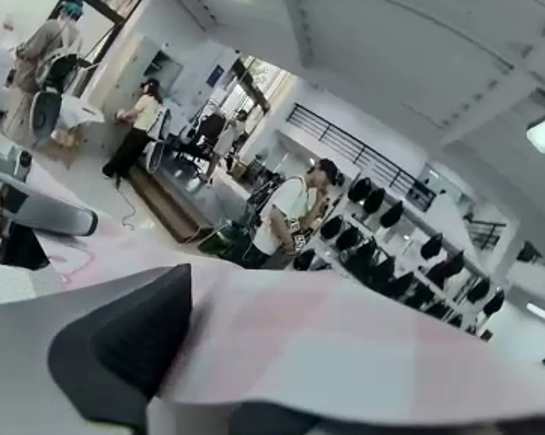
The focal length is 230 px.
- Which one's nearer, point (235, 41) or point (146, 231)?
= point (146, 231)
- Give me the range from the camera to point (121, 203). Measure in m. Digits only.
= 2.37
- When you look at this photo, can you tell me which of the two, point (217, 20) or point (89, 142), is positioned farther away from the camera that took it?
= point (217, 20)
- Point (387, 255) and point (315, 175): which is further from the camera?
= point (387, 255)
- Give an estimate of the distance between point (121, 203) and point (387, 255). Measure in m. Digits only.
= 2.91
